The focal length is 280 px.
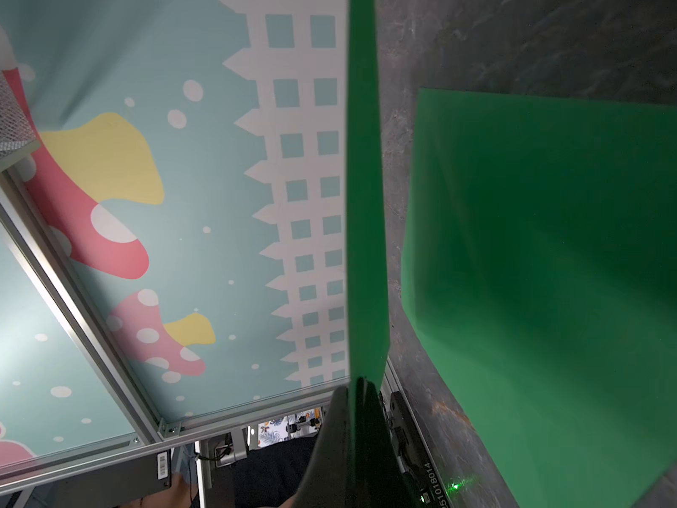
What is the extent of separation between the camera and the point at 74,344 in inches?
18.45

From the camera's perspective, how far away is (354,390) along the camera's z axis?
87 mm

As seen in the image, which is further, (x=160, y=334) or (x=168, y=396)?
(x=168, y=396)

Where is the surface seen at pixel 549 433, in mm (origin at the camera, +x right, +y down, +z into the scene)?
(98, 77, 129)

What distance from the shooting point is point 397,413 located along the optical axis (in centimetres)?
33.1

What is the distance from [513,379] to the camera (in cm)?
14.6

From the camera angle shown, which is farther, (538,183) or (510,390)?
(510,390)

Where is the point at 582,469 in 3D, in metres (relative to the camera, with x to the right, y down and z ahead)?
(0.102, 0.083, 0.115)

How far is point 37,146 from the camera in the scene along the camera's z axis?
1.003ft

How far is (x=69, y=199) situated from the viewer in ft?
1.205

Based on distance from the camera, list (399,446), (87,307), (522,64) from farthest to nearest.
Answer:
(87,307), (399,446), (522,64)

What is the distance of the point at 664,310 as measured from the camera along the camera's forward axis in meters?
0.081

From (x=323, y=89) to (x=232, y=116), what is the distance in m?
0.119

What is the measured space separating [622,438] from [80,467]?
80.2 cm

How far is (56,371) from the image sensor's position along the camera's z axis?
48.5cm

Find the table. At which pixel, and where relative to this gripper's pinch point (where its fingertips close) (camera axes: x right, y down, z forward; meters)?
[573, 51], offset (0.078, -0.114, -0.002)

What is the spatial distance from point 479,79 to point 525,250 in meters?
0.084

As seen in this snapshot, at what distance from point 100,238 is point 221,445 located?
23.97 inches
